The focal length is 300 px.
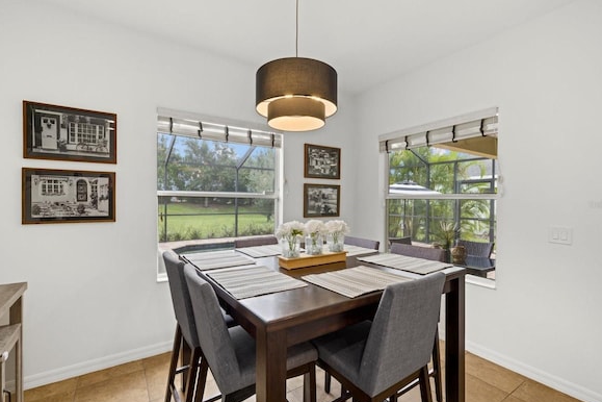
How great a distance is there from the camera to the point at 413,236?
318 cm

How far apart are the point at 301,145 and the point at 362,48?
110 centimetres

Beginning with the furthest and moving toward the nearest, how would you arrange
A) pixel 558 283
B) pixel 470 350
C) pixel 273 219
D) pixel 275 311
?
pixel 273 219
pixel 470 350
pixel 558 283
pixel 275 311

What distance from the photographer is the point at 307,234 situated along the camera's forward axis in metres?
1.85

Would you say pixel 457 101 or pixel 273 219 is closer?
pixel 457 101

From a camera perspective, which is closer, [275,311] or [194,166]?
[275,311]

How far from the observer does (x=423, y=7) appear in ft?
6.88

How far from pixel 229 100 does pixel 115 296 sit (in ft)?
6.24

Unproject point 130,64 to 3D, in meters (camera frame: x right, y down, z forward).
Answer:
(-1.33, -1.06, 2.32)

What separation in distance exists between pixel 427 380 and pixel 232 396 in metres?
0.95

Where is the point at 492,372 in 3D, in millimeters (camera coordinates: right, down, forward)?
(1430, 1283, 2261)

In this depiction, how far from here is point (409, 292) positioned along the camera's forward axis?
117 centimetres

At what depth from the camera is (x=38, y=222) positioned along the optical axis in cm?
199

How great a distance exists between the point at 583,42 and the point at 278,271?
246cm

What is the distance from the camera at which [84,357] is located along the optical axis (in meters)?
2.14

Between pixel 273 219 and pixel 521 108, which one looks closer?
pixel 521 108

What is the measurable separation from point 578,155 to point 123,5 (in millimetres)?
3233

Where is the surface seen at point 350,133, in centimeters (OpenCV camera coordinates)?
(61, -82, 371)

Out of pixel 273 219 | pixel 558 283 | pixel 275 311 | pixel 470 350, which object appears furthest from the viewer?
pixel 273 219

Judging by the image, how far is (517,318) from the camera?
229cm

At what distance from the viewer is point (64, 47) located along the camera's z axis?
2.09 meters

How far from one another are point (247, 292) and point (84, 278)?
1.60m

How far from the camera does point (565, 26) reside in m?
2.09
